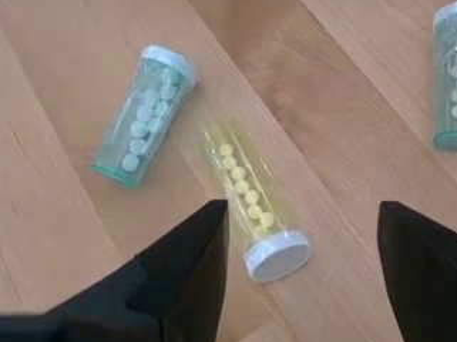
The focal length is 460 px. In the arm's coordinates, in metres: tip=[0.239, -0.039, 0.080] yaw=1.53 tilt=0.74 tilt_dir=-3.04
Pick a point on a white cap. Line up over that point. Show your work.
White cap: pixel (279, 254)
Going straight down, the gripper lands at: (316, 270)
Error right in the picture: about -0.014 m
Error up in the picture: about 0.004 m
Picture right, in the arm's axes = (cos(yaw), sin(yaw)) = (cos(1.53), sin(1.53)) = (0.041, 0.999)
Picture up, in the arm's axes = (-sin(yaw), cos(yaw)) = (-0.999, 0.041)
Move = error right * picture right + error up * picture up = -0.014 * (0.041, 0.999) + 0.004 * (-0.999, 0.041) = (-0.005, -0.014) m
Target = tip + move = (0.239, -0.039) + (-0.005, -0.014) = (0.234, -0.053) m
Distance to move = sqrt((-0.005)^2 + (-0.014)^2) = 0.015 m
Already lined up (within 0.02 m)? 0.015 < 0.02, so yes
